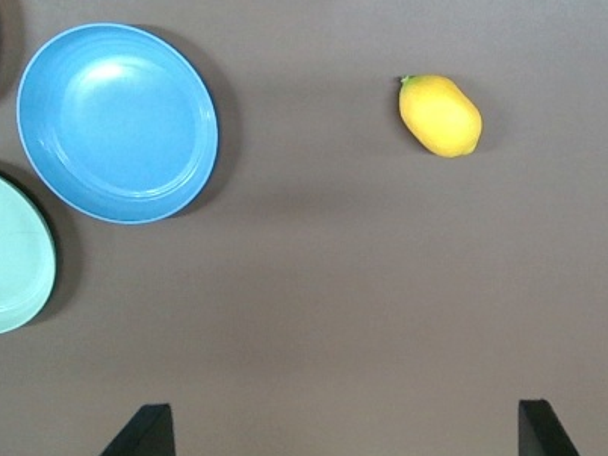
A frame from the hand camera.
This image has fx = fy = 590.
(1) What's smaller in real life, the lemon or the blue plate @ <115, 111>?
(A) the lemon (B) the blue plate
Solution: A
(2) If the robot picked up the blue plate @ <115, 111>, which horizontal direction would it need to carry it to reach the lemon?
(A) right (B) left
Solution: A
